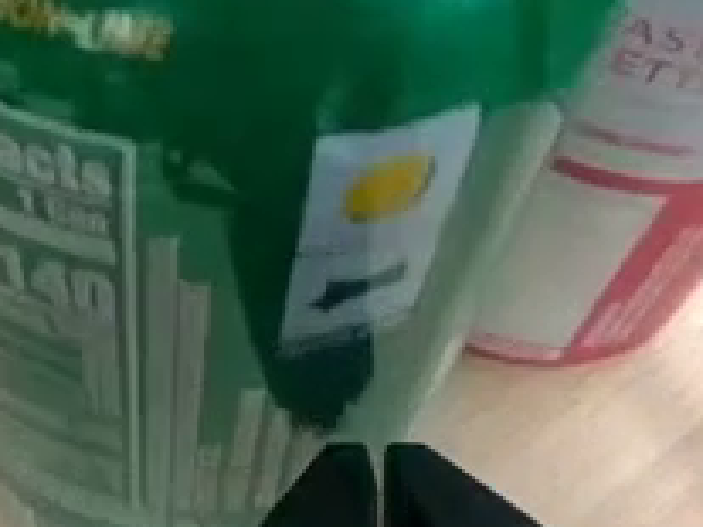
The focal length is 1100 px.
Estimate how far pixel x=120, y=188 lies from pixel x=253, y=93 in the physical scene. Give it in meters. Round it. The distance is about 0.01m.
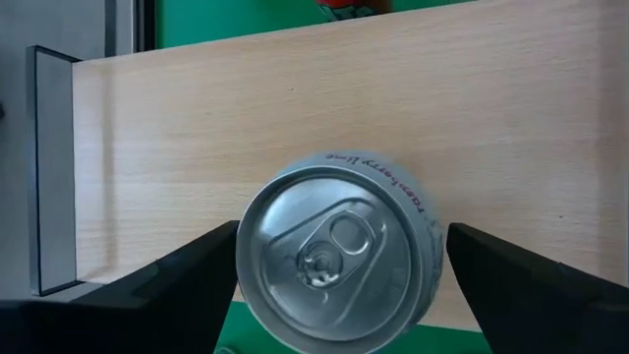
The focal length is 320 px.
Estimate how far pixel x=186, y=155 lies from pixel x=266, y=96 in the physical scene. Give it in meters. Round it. The distance is about 0.08m.
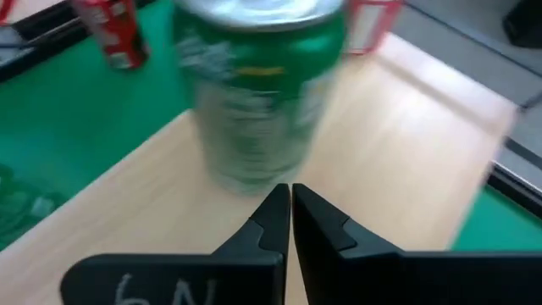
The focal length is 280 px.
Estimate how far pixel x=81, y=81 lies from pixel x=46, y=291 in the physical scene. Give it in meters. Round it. The distance is about 0.32m.
